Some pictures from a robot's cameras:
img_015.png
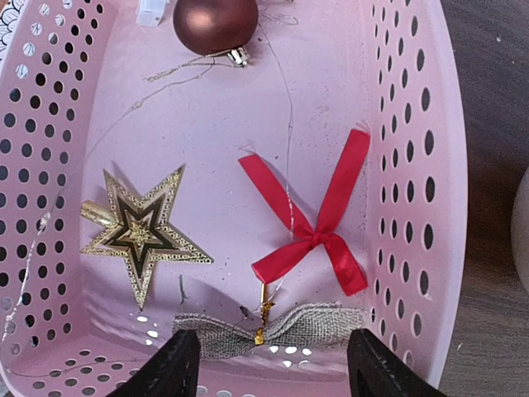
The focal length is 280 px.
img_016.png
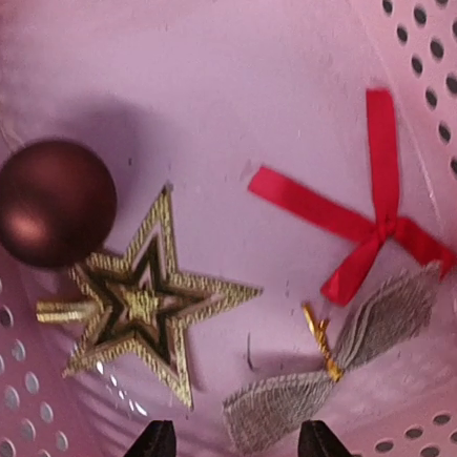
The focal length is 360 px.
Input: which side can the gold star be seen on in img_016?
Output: Left
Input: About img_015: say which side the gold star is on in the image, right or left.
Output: Left
